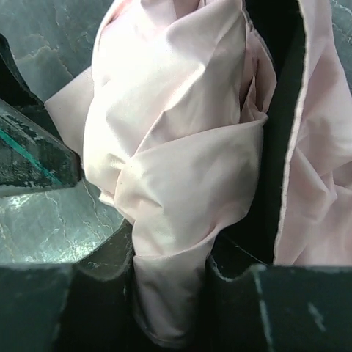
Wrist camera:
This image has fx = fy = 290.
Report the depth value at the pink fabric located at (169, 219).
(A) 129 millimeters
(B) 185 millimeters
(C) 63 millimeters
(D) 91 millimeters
D
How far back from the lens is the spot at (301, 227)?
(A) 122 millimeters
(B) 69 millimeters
A
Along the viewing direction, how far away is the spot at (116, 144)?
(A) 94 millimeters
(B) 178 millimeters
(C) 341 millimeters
A
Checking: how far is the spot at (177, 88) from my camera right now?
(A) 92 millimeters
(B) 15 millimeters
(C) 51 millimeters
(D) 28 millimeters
A
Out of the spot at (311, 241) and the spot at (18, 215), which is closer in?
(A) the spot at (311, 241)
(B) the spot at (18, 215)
A
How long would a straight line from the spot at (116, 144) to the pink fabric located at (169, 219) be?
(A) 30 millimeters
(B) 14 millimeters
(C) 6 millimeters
A
